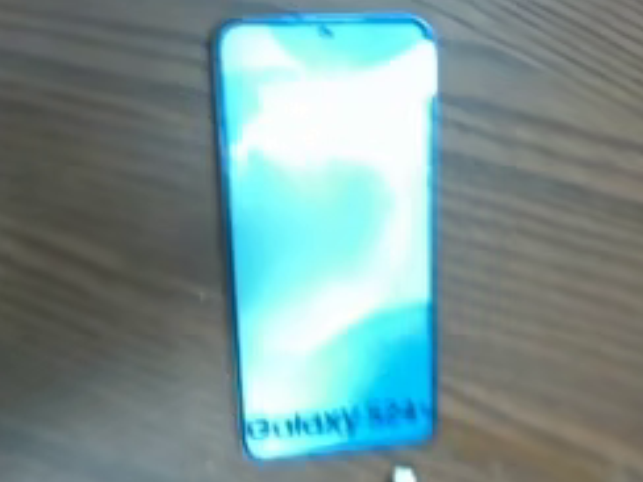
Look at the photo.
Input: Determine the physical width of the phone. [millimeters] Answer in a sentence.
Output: The estimated width of the phone is 73 millimetres.
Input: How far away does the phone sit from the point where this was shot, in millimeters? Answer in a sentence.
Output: The camera's distance to the phone comes out to 289 millimetres.
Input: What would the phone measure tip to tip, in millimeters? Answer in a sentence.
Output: A ruler laid along the phone would read about 156 millimetres.
